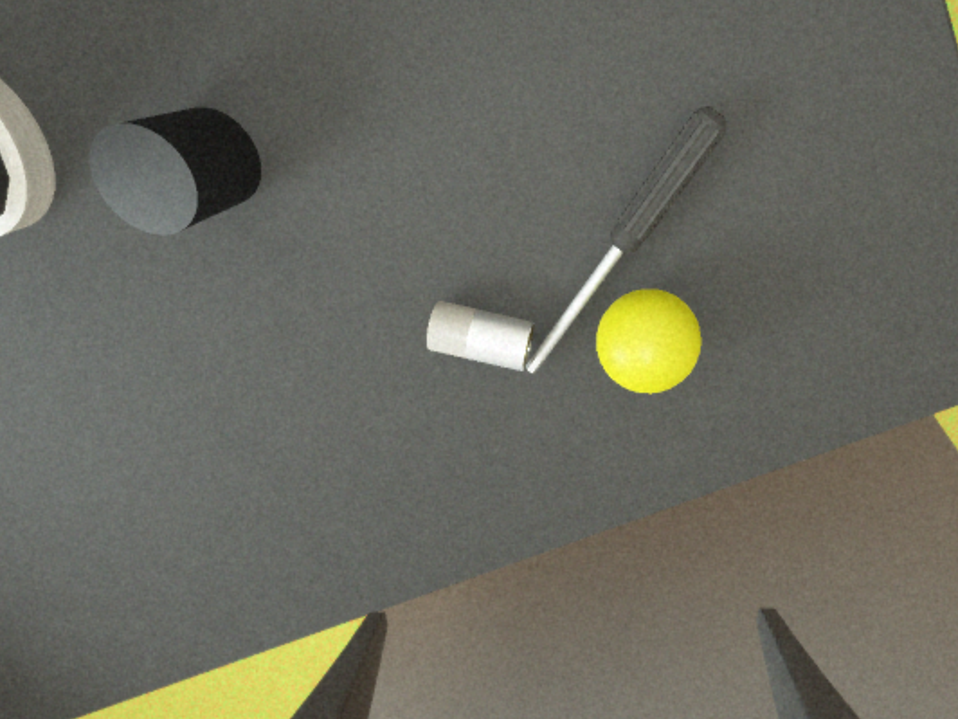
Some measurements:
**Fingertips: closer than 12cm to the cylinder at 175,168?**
No.

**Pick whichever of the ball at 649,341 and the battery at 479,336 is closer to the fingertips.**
The ball is the nearer one.

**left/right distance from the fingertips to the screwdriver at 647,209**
Estimate: 3.5cm right.

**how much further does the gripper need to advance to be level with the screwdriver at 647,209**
About 19.3cm along the axis.

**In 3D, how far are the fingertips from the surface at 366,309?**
Distance is 25.3cm.

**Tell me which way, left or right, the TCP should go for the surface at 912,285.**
The answer is right.

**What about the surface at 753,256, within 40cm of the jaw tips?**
Yes.

